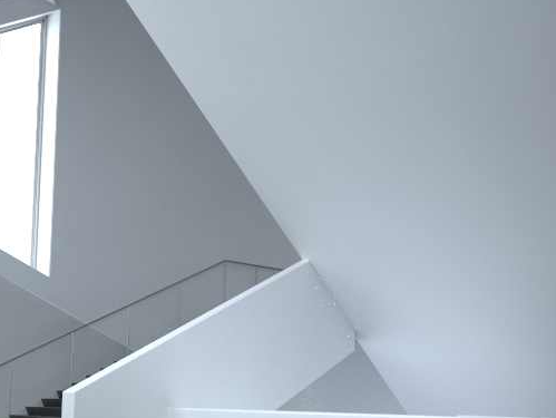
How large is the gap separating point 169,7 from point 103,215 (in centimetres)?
882

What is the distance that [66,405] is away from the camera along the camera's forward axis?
40.9 ft

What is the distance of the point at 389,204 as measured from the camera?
533 inches

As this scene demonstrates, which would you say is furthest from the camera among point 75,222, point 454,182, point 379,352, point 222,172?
point 222,172

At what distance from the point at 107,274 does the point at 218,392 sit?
7.21 meters

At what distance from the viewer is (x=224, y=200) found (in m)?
24.5

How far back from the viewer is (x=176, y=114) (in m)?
23.7

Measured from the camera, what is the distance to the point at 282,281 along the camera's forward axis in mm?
16752

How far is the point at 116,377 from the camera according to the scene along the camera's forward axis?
1311cm

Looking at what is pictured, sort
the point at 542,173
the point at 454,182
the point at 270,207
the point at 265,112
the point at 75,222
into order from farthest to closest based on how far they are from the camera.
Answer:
the point at 75,222 > the point at 270,207 > the point at 265,112 > the point at 454,182 > the point at 542,173

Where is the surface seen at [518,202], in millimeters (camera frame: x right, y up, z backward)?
(2643, 63, -11208)

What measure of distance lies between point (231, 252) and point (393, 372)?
670 centimetres

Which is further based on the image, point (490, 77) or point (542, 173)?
point (542, 173)

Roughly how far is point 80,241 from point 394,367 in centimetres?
721

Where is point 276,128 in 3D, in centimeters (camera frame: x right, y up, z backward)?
(-2, 113, -1420)

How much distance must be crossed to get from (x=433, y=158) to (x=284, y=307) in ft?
18.7

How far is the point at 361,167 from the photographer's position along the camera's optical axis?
13.3m

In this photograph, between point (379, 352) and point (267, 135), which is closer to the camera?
point (267, 135)

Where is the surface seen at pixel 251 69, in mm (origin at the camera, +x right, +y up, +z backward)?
(-365, 1848, -13320)

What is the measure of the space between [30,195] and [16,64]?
2.85m

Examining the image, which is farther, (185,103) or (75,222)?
(185,103)

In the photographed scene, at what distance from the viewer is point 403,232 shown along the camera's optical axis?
13888 mm

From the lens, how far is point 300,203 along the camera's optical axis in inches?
620
